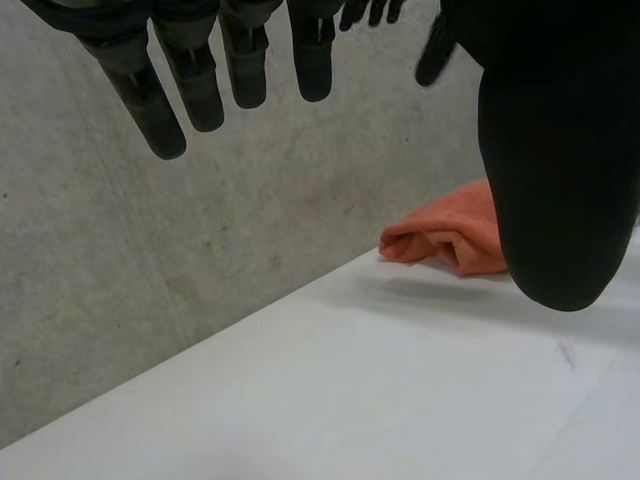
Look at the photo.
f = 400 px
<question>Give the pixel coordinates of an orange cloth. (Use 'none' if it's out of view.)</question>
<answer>(455, 233)</answer>
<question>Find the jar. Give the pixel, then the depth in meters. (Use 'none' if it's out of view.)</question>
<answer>none</answer>
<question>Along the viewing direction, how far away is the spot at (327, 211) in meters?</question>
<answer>0.845 m</answer>
